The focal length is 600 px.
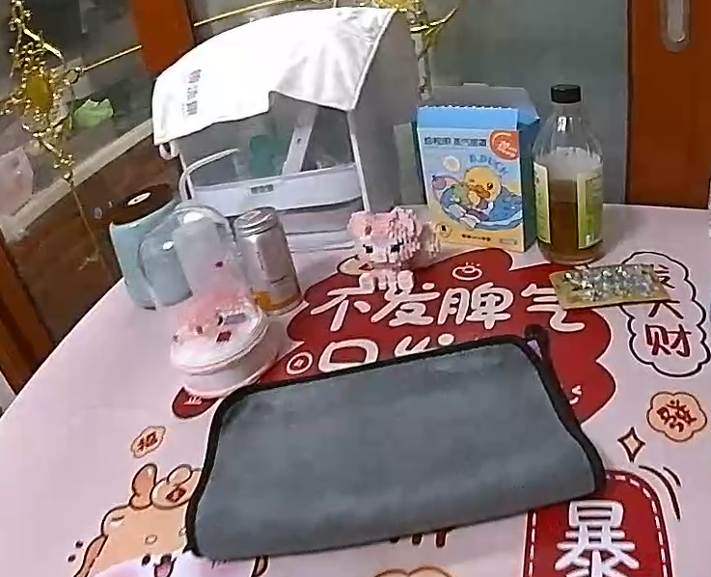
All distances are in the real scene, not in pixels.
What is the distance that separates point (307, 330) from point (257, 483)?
22.0cm

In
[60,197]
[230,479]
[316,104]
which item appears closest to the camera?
[230,479]

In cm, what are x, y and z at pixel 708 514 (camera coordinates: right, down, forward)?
(23.7, 14.6, 32.4)

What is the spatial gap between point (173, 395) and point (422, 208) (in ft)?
1.37

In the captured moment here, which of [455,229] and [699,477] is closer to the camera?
[699,477]

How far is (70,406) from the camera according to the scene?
0.62 meters

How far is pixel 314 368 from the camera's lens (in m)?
0.56

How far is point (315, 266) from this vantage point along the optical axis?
74.2cm

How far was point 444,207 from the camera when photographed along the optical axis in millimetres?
700

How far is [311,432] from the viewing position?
47.4cm

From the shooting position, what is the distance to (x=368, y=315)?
0.62 m

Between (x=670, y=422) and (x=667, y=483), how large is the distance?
0.211 feet

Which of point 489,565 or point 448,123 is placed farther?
point 448,123

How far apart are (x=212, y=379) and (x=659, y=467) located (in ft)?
1.31

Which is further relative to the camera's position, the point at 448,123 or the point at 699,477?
the point at 448,123

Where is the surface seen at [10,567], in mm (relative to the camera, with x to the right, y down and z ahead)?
(-335, 223, 435)

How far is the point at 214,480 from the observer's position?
0.44 m

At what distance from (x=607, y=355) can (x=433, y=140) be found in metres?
0.32

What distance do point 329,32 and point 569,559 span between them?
581mm

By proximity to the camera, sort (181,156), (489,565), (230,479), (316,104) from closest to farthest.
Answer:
(489,565) < (230,479) < (316,104) < (181,156)

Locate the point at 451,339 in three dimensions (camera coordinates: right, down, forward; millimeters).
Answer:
(90, 48, 553)

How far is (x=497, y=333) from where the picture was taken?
0.55 meters

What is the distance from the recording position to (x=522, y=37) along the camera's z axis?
720mm
